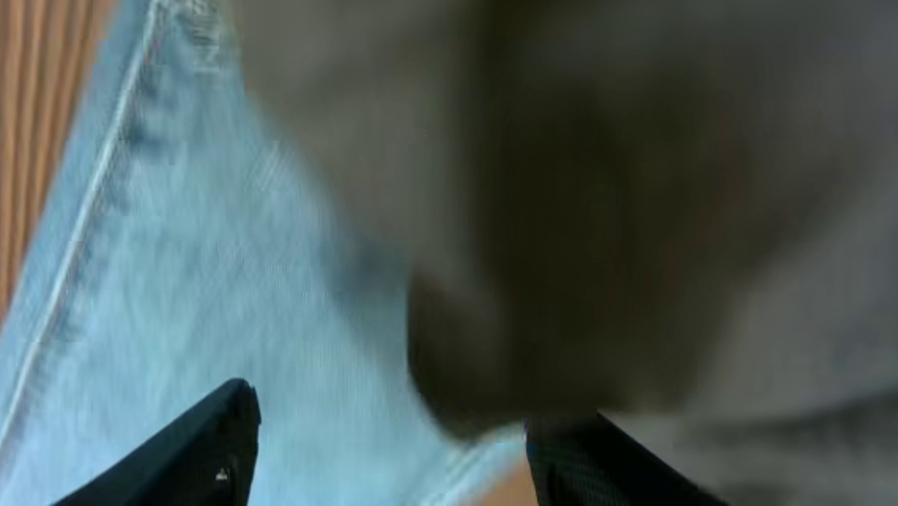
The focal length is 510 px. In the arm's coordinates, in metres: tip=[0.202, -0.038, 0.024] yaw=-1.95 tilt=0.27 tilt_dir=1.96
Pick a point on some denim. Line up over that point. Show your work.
Denim: at (204, 278)
Where the gripper would land: (417, 293)
Offset right in the image ≈ -0.058 m
Offset up in the image ≈ -0.008 m (as if seen from straight overhead; perspective puts the point's pixel above the landing spot)
Image right, in the arm's axes = (cos(yaw), sin(yaw)) = (cos(-1.95), sin(-1.95)) = (-0.370, -0.929)
Image up, in the arm's axes = (-sin(yaw), cos(yaw)) = (0.929, -0.370)
Move = offset right · image right + offset up · image up = -0.058 · (-0.370, -0.929) + (-0.008) · (0.929, -0.370) = (0.014, 0.057) m
Target = tip + move = (0.202, -0.038) + (0.014, 0.057) = (0.216, 0.019) m
Length of the move = √(0.014² + 0.057²) = 0.059 m
Lined up already (within 0.02 m)? 0.059 ≥ 0.02, so no
